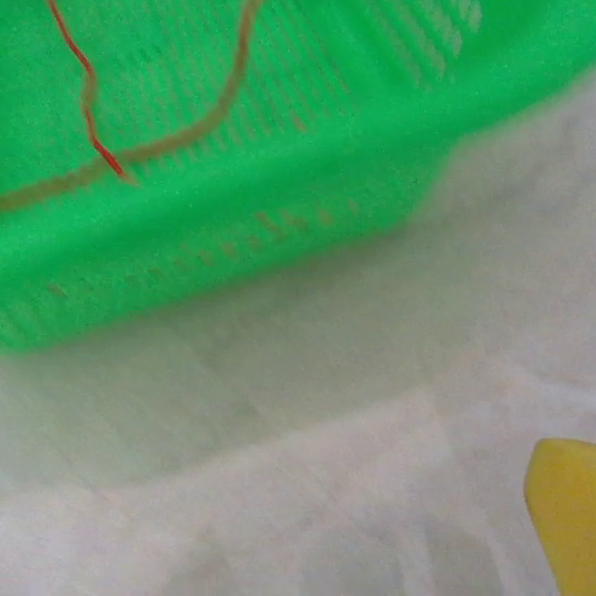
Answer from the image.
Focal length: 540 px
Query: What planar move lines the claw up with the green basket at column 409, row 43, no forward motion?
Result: 6.2 centimetres right, then 5.9 centimetres up.
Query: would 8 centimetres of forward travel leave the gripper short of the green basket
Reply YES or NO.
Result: YES.
